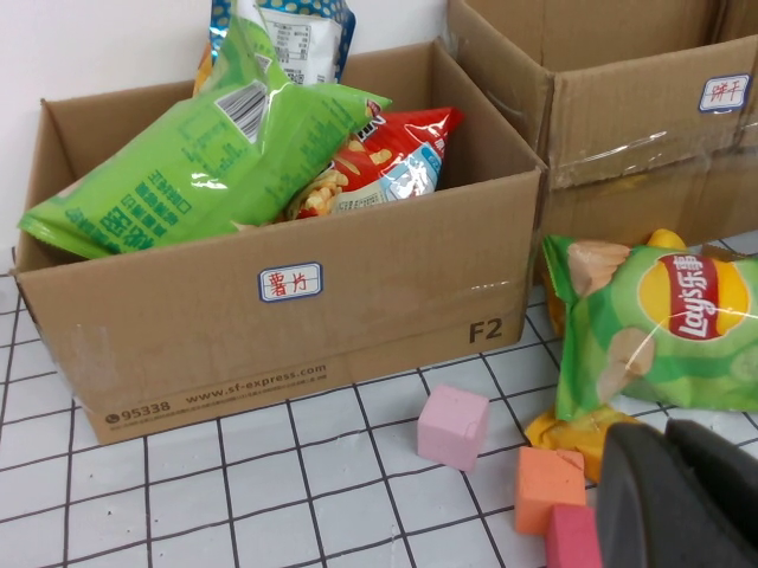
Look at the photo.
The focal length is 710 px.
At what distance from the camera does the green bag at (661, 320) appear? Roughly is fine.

About 17 inches

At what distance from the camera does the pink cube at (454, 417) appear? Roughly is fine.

About 17 inches

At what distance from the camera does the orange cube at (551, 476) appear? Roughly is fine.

About 16 inches

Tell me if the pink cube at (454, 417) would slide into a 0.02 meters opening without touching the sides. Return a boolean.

False

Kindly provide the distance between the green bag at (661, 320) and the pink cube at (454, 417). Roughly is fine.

About 5 inches

